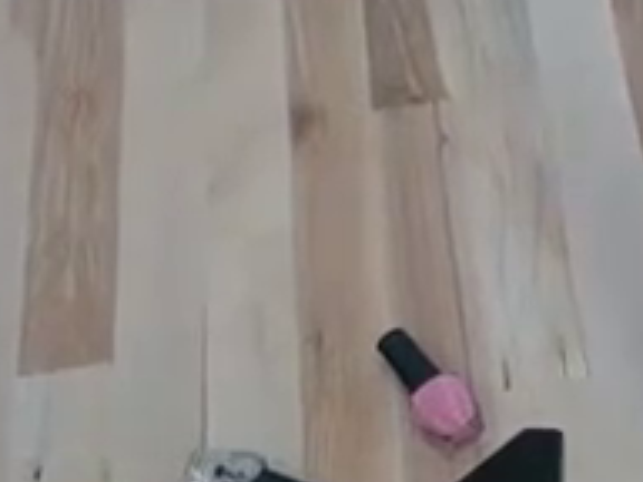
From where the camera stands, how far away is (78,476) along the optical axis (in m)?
0.525

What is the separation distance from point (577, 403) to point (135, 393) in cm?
20.6

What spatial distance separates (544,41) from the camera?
574 millimetres

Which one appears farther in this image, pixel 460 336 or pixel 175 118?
pixel 175 118

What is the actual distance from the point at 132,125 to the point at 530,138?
0.692ft

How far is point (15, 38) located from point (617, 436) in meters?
0.406

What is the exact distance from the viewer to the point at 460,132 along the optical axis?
1.837ft

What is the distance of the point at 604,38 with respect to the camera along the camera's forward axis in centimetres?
56.6

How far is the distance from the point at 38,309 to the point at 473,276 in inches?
8.35

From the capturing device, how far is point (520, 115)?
556mm

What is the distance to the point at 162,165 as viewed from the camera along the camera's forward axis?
59.7 centimetres

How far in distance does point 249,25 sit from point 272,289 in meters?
0.165

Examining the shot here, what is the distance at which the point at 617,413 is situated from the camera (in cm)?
46.8

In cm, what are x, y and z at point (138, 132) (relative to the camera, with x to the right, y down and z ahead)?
(-9.0, -5.6, 61.1)

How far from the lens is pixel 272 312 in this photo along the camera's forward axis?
53.9 centimetres

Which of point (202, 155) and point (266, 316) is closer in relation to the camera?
point (266, 316)

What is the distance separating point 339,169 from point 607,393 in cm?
18.3

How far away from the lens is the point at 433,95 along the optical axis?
57.5 centimetres

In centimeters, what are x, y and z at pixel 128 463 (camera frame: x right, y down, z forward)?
(-8.3, 10.1, 52.1)

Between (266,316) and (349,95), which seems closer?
(266,316)

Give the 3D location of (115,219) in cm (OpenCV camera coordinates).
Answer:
(-9.8, -1.0, 58.8)
